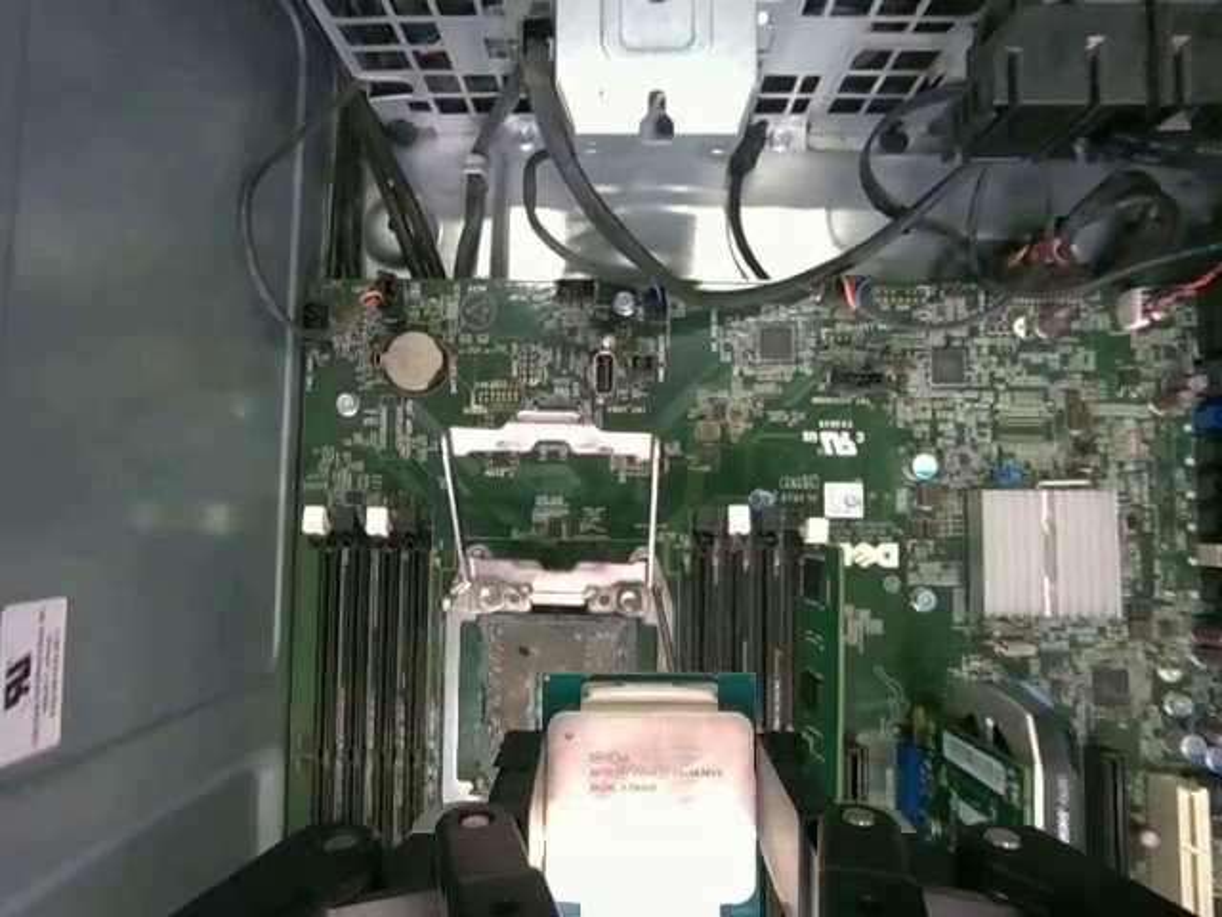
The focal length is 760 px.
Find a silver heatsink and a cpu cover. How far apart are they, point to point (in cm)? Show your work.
Silver heatsink: pixel (1041, 554), depth ≈ 23.7 cm
Cpu cover: pixel (550, 490), depth ≈ 25.5 cm
Difference in the image plane ≈ 15.7 cm
Depth difference = 25.5 - 23.7 = 1.8 cm
Distance = sqrt(difference in the image plane^2 + depth difference^2) = sqrt(15.7^2 + 1.8^2) = 15.8 cm
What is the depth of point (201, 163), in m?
0.20
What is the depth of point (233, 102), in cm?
21.7
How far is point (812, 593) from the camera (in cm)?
23.3
